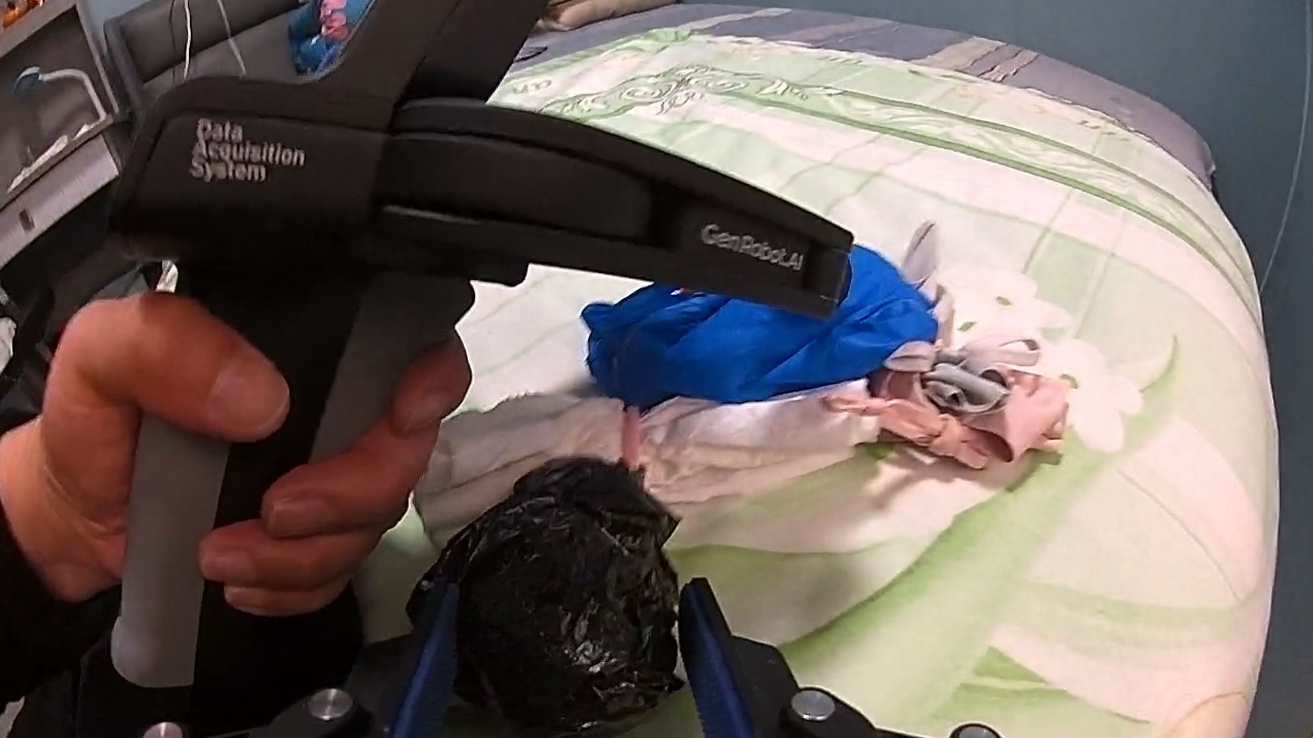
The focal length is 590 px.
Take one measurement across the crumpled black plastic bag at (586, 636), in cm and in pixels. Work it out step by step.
True size ~ 5.7 cm
Edges: (495, 504), (643, 719)
Size in pixels = sqrt((643 - 495)**2 + (719 - 504)**2) = 261 px
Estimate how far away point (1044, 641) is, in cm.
11.2
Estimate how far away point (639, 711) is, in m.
0.113
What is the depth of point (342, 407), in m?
0.110
